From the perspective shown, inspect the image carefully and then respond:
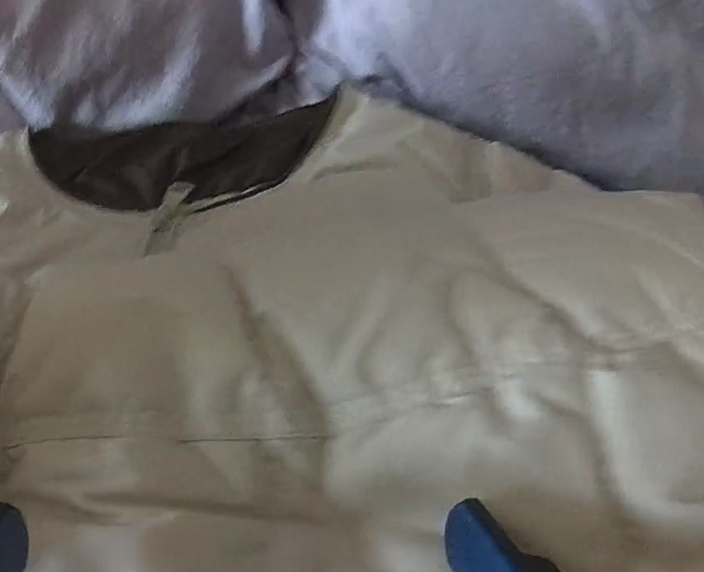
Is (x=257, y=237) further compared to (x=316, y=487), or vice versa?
(x=257, y=237)

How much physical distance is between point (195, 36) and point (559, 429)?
28.2 centimetres

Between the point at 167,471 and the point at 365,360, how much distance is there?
0.214 feet

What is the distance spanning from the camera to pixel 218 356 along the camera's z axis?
15.0cm

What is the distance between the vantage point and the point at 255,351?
0.153 meters

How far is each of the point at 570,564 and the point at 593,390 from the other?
0.155ft

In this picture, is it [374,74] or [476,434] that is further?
[374,74]

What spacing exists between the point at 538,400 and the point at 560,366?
13 mm

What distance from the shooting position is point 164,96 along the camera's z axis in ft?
0.937

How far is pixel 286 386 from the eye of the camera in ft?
0.480

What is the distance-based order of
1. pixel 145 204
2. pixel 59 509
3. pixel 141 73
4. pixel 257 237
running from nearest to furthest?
1. pixel 59 509
2. pixel 257 237
3. pixel 145 204
4. pixel 141 73

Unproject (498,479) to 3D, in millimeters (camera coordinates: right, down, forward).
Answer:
(39, 47, 120)

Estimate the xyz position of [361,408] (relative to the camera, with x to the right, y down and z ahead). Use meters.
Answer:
(0.003, 0.035, 0.143)

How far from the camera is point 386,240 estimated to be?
19.0cm

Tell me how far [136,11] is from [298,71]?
109 millimetres

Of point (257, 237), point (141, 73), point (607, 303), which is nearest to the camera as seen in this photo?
point (607, 303)

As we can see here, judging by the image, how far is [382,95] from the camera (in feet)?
1.046

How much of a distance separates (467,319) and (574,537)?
73 millimetres

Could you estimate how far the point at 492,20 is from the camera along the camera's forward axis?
0.836 feet

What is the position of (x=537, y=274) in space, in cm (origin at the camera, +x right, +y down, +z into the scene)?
(6.4, -0.6, 16.7)

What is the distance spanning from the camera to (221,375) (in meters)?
0.146

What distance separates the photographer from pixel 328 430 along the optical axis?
0.459 ft

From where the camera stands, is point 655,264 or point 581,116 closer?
point 655,264
